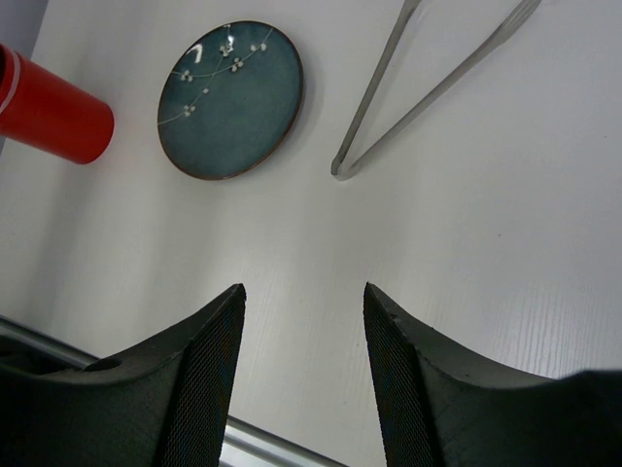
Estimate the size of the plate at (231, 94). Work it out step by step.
Actual span ≈ 20.8 cm
Edges: (183, 170), (277, 29)
Span in the image = √((277 − 183)² + (170 − 29)²) = 169 px
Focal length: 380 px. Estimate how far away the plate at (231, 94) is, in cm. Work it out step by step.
Distance = focal length × actual span ÷ span in the image = 380 × 20.8 ÷ 169 = 46.8 cm
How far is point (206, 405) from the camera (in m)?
0.092
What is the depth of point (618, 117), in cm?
34.1
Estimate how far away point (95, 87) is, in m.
0.600
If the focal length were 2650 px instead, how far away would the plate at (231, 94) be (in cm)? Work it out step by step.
Distance = focal length × actual span ÷ span in the image = 2650 × 20.8 ÷ 169 = 326.2 cm
